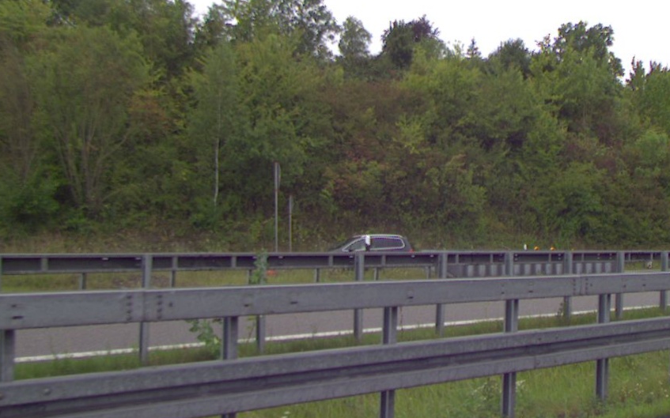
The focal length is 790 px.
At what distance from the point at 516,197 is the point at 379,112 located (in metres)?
9.65

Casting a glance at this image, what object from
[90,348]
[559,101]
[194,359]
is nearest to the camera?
[194,359]

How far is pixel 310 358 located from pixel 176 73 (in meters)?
41.4

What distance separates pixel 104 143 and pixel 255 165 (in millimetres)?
6913

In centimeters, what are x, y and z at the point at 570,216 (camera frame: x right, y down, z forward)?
(1391, 38, 4516)

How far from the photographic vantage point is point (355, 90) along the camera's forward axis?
46.8 m

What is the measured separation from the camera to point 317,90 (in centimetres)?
4485

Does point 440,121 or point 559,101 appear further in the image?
point 559,101

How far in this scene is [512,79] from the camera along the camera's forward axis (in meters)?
47.3

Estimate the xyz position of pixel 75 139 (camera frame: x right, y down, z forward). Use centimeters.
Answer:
(-1184, -308, 3788)

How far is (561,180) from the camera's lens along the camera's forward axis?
44692 millimetres

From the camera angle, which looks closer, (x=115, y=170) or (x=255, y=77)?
(x=115, y=170)

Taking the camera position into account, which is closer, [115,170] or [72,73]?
[72,73]

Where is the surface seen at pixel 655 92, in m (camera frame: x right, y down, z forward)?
(23.83, -8.42, 56.61)

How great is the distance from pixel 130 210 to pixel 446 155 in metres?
17.7

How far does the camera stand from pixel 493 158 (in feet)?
152

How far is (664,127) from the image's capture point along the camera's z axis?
2062 inches

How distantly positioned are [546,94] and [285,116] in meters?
19.8

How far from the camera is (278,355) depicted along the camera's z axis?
28.5 ft

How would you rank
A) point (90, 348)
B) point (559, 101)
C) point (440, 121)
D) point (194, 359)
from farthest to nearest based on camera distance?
point (559, 101)
point (440, 121)
point (90, 348)
point (194, 359)

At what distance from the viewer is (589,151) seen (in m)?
47.5

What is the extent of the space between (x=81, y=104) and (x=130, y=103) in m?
4.21

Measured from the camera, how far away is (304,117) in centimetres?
4171
